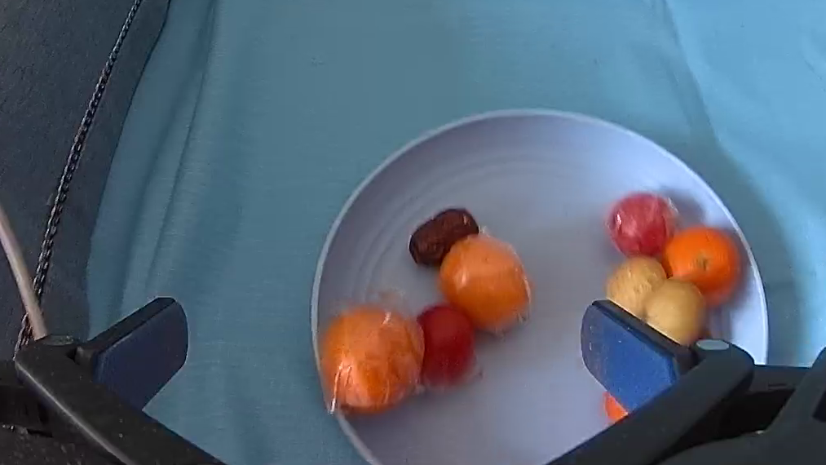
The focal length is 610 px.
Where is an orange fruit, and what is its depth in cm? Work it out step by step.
Position in the image: (480, 277)
Opposite edges: (450, 249), (524, 313)
Apparent size = √((524 − 450)² + (313 − 249)²) = 98 px
True size ≈ 4.1 cm
Distance = focal length × true size ÷ apparent size = 610 × 4.1 ÷ 98 = 25.5 cm
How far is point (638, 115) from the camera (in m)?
0.324
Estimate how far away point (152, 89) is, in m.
0.347
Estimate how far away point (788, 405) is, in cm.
6.8
